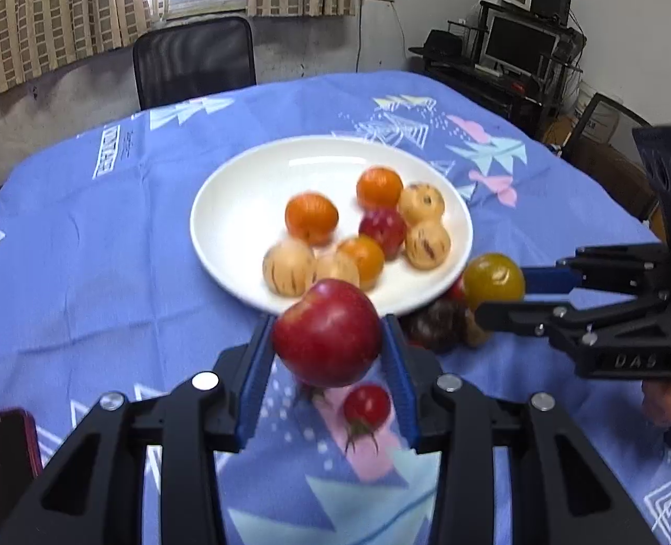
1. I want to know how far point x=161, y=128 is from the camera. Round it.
About 43 centimeters.
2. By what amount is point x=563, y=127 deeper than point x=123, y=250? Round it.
Point x=563, y=127 is 86 centimeters farther back.
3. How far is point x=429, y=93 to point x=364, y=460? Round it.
Straight line: 64 centimeters.
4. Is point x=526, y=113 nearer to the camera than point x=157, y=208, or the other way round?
Point x=157, y=208, by the look of it.
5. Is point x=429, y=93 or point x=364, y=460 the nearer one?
The nearer one is point x=364, y=460.
